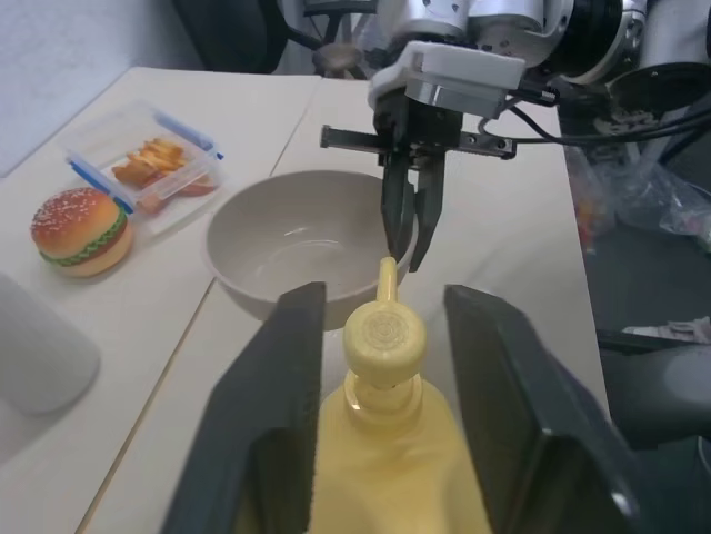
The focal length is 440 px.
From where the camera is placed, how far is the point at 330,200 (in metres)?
0.295

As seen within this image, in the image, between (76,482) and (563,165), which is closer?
(76,482)

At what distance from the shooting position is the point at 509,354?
6.7 centimetres

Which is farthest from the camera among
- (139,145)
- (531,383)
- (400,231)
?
(139,145)

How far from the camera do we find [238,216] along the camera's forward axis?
280 mm

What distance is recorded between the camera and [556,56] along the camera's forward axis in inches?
11.43

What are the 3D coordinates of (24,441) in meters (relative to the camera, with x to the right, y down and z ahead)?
(-0.257, 0.134, 0.336)

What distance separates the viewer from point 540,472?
6.1cm

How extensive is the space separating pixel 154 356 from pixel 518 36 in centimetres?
37.1

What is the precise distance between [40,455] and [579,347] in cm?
43.7

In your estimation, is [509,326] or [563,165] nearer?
[509,326]

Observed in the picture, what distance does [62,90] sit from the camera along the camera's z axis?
66.4 cm

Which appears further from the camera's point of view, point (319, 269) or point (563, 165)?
point (563, 165)

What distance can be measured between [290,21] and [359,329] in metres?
1.137

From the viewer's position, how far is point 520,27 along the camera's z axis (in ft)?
0.846

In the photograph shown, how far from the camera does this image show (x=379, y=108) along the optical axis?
0.265 meters

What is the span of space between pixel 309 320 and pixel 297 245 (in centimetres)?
22.8

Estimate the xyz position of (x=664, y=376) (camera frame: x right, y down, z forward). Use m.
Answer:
(0.320, 0.112, 0.448)

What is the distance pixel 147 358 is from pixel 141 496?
116mm

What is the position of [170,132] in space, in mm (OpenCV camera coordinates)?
(-231, -170, 546)

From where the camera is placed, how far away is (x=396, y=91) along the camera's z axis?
242mm

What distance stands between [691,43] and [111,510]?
485 millimetres

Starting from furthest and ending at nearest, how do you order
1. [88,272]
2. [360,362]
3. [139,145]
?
[139,145] > [88,272] > [360,362]
